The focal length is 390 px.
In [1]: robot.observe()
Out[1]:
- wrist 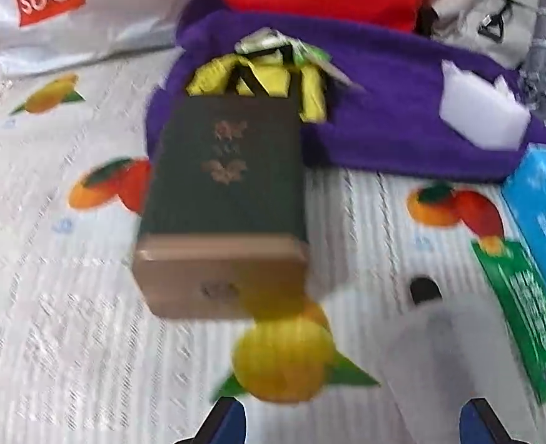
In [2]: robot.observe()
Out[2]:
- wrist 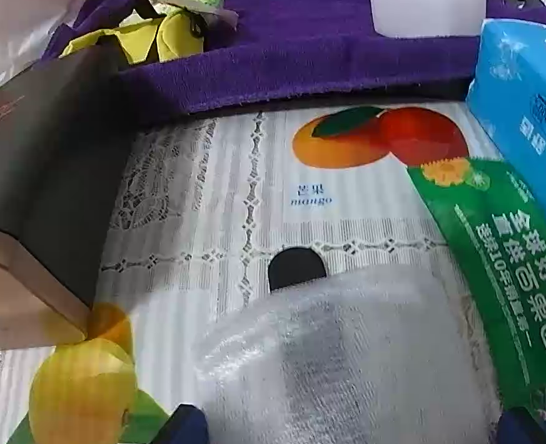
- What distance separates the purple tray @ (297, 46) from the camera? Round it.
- 0.17 m.
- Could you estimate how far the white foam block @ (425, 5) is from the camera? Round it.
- 0.19 m.
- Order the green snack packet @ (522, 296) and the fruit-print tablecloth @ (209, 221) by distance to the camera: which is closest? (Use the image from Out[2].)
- The green snack packet.
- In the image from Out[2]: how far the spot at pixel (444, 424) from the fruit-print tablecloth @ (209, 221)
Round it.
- 0.12 m.
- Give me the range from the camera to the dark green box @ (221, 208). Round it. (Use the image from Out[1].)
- 0.17 m.
